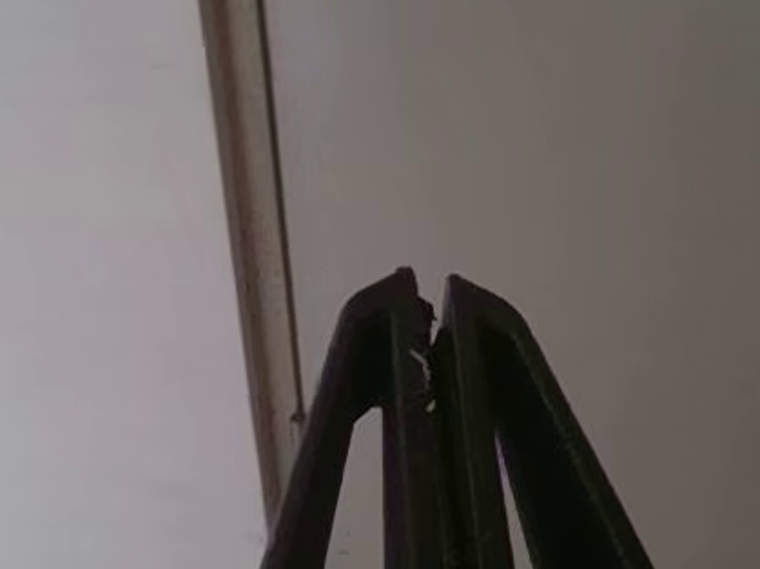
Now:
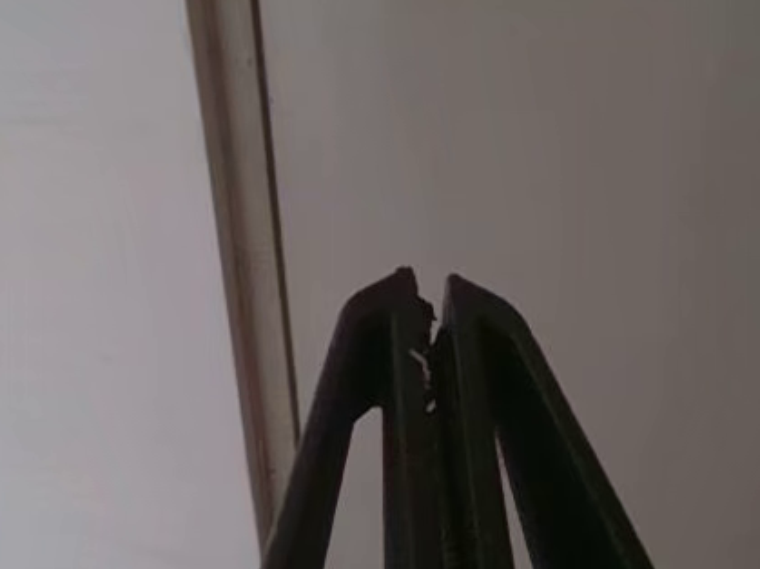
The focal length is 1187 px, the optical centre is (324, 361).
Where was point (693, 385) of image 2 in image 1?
[670, 320]
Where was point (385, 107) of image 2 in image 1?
[378, 54]
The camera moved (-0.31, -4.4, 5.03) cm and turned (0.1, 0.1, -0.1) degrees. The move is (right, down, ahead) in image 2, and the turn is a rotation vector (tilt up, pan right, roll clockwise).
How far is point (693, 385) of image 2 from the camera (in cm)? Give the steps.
Same point in image 1: (670, 320)
Lens distortion: small
With the camera's turn undone = (670, 320) rotated by (-0.1, -0.1, 0.1) degrees = (668, 323)
Disparity in y = 323 - 385 = -62 px
Pixels from centre = 323 - 361 = -38 px
Depth = (focal length * move down - pixels from centre * move ahead) / disparity = (1187 * (-4.4) - (-38) * 5.03) / (-62) = (-5222.8 - (-191.14)) / (-62) = -5031.66 / (-62) = 81.2 cm
